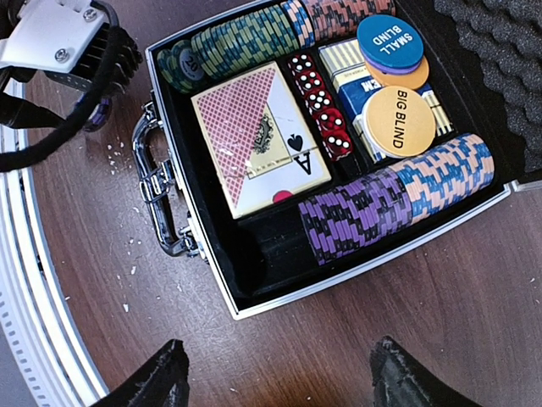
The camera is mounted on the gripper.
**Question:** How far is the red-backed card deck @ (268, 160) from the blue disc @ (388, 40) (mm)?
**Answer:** about 119mm

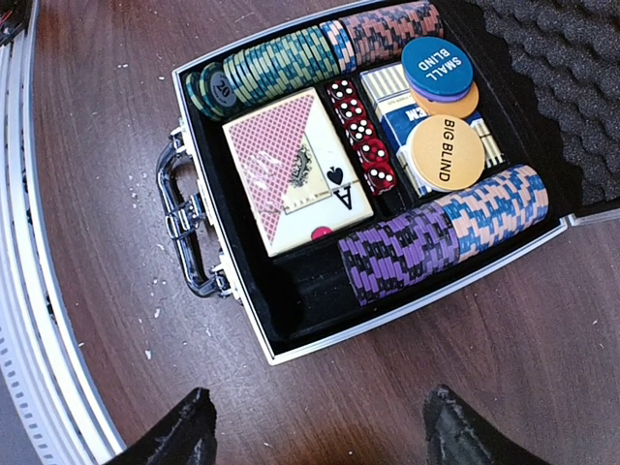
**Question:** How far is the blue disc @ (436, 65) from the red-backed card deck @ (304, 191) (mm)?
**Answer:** about 118mm

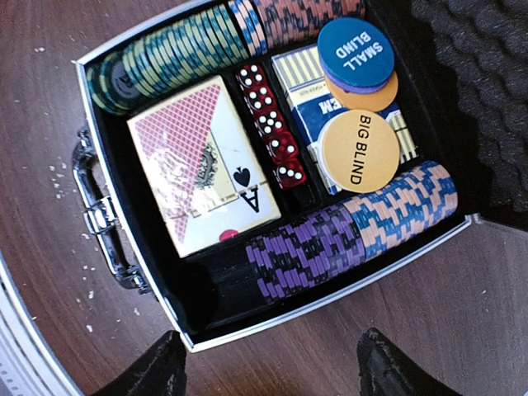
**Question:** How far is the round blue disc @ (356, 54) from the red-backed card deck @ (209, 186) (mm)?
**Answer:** about 115mm

